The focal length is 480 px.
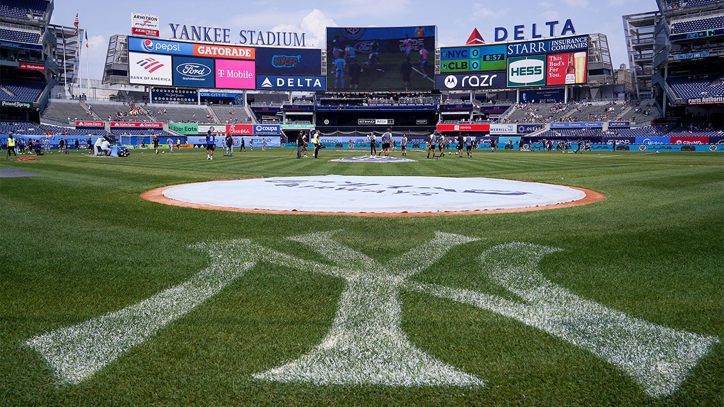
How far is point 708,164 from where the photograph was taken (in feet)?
72.4

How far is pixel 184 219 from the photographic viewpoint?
662 cm

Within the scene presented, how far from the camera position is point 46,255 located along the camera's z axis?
4570 millimetres

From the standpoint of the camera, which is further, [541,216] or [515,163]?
[515,163]

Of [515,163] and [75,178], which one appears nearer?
[75,178]

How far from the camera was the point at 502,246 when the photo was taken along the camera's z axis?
16.3 ft

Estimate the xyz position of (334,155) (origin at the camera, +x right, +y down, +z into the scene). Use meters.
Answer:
(-1.94, -3.42, 33.97)

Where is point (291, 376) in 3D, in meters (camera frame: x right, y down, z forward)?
(-0.36, 0.87, 2.41)

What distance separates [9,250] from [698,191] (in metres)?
11.6

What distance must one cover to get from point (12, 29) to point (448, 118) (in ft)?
202

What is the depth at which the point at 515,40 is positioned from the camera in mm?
72875

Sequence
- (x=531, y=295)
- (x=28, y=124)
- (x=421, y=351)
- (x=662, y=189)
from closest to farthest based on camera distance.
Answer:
(x=421, y=351), (x=531, y=295), (x=662, y=189), (x=28, y=124)

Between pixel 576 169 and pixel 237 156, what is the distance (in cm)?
2125

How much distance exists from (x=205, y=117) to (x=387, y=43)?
2975 cm

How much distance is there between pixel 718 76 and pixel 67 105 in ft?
265

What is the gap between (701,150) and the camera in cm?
4512

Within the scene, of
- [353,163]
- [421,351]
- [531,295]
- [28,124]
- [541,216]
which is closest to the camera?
[421,351]

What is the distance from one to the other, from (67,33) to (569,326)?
297 feet

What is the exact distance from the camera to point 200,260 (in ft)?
14.6

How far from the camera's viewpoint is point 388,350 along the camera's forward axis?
8.79 feet

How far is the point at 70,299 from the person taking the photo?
3.40 metres

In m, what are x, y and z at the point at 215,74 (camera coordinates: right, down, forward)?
(-22.86, -20.04, 74.81)

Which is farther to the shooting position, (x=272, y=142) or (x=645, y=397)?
(x=272, y=142)
